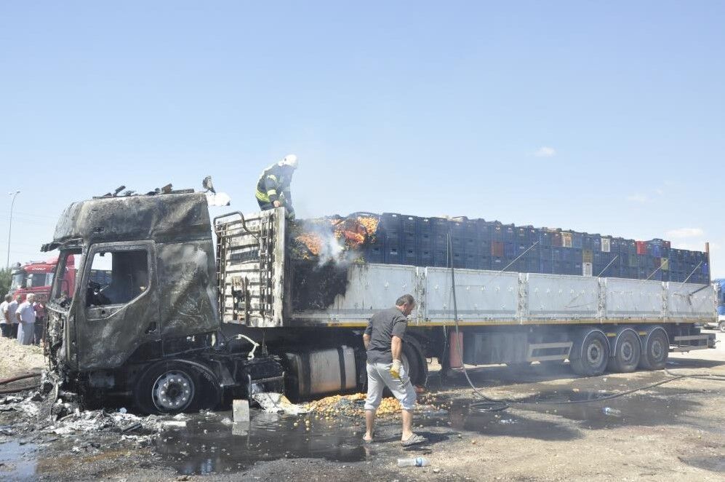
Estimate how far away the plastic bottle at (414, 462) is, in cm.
628.5
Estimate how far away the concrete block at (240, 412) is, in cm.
853.9
